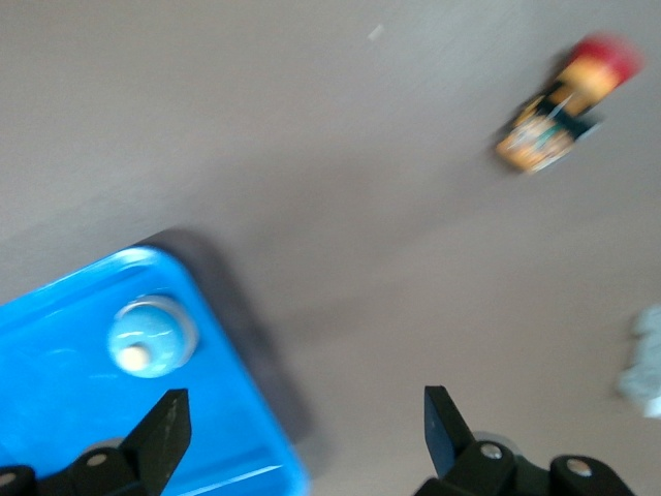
- In this photo, does pixel <641, 182> lie less than 36 cm from the point the shot was taken from? Answer yes or no.
- Yes
- I'd like the distance from the camera to the tray at <62, 434>. Reply in plain English.
- It's roughly 36.6 cm from the lens.
- depth check: pixel <279, 370> vs pixel <380, 138>, which is farther
Reply in plain English.
- Pixel <279, 370> is further away.
- Say the depth of the bell at <152, 337>. Reply in plain English.
- I'd estimate 29.2 cm.
- Which is closest to the camera between pixel <623, 94> and pixel <610, 370>? Reply in plain English.
- That would be pixel <623, 94>.
- How far is pixel <520, 84> from me, looking through this camera? Reply in plain English.
- Looks like 25.9 cm.
- Let me know the depth of pixel <406, 113>. Reply in plain English.
- 26.9 cm.
- Please give distance of the tray at <62, 434> from pixel <279, 370>. Reply in plain English.
- It's about 21.8 cm.
